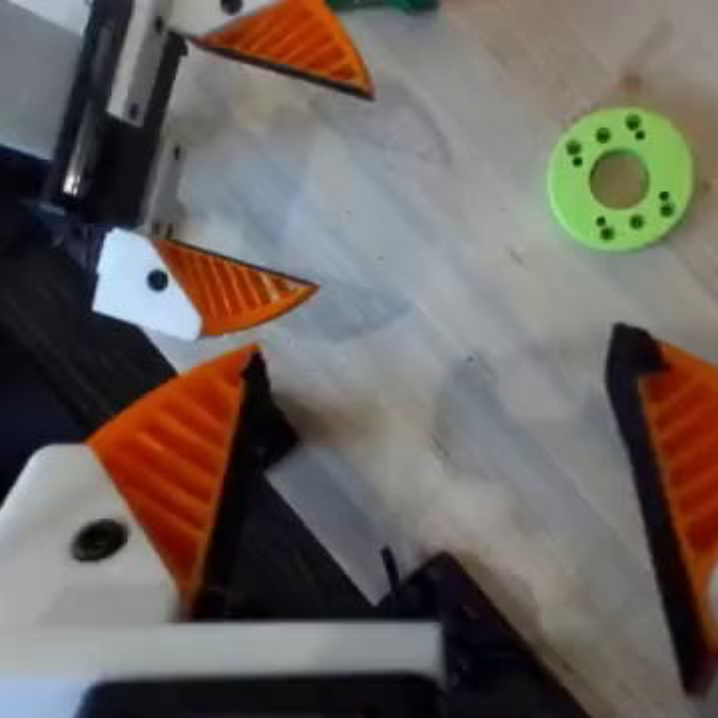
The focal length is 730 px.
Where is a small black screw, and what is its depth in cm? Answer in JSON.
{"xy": [102, 537], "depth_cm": 15.0}
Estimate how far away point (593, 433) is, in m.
0.491
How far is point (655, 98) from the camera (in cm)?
48.2
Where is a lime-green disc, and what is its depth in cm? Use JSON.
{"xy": [635, 130], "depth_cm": 46.5}
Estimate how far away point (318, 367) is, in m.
0.522
